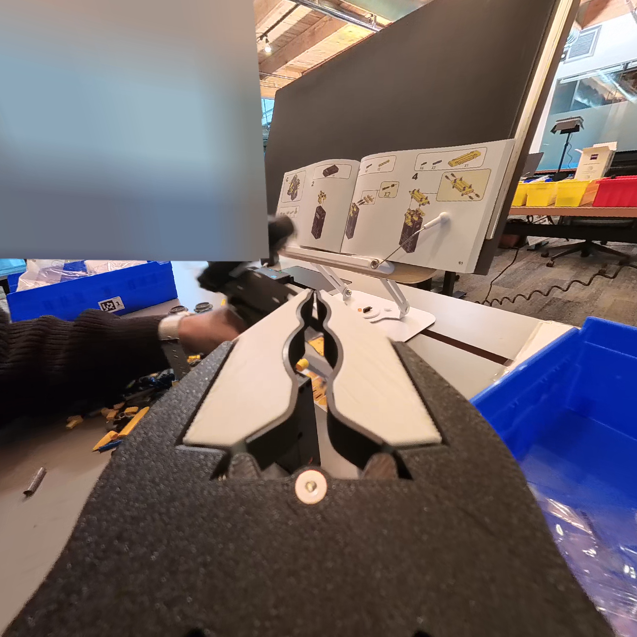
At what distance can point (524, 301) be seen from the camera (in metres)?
2.112

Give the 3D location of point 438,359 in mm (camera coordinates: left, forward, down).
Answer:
(-171, 380, 59)

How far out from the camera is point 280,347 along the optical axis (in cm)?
9.3

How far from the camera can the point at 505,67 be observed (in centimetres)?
25.3

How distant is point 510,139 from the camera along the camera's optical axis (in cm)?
25.0

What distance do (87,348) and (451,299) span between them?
59.8 centimetres

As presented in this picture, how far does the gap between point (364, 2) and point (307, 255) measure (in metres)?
3.873

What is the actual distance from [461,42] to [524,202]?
1394mm

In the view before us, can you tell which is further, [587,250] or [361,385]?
[587,250]

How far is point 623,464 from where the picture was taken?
0.751ft

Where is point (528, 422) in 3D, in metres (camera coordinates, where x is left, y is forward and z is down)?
(-0.181, 0.231, 0.090)

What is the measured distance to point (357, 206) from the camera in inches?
14.13

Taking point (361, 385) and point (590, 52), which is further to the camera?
point (590, 52)

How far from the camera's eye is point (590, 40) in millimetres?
4668

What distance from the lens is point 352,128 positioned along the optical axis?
0.373m

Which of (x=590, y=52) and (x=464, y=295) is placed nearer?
(x=464, y=295)

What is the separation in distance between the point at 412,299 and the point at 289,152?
0.373m

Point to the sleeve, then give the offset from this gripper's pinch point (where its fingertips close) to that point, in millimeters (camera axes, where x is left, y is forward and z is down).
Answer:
(69,351), offset (270, 137, 51)
